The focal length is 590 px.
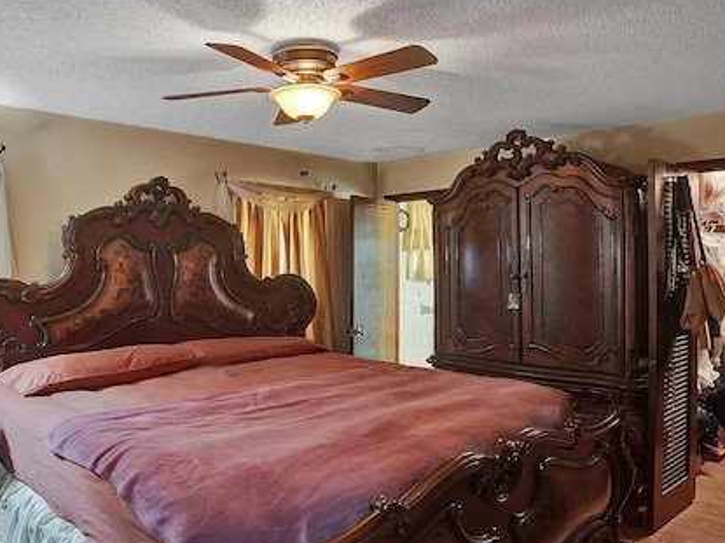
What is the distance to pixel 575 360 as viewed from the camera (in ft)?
12.1

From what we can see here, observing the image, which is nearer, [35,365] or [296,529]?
[296,529]

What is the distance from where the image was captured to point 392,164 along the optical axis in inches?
217

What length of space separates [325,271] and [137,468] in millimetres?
3363

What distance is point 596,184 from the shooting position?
359 cm

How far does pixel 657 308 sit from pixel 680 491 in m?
1.12

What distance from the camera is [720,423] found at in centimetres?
510

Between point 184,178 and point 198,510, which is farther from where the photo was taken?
point 184,178

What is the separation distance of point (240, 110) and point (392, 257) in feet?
7.06

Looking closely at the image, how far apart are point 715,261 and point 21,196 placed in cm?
488

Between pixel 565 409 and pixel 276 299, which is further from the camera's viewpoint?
pixel 276 299

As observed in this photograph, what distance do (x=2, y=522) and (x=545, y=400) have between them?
253 cm

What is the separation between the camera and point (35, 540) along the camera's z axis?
2.28m

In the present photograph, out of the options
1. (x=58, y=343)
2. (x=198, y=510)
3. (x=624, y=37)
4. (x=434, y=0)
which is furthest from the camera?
(x=58, y=343)

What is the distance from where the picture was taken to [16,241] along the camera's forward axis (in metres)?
3.31

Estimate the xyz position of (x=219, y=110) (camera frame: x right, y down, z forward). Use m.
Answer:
(-0.88, -0.98, 3.55)

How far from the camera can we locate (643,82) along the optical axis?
3203mm

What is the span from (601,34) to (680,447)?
2.52 meters

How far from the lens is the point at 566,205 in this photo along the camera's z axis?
373 centimetres

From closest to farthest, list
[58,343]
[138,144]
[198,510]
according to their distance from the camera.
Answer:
[198,510], [58,343], [138,144]

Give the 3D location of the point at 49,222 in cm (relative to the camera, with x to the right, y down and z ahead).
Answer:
(-192, -30, 347)

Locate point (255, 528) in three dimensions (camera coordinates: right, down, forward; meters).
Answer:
(-0.28, 0.66, 1.52)

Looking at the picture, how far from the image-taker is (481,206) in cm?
411
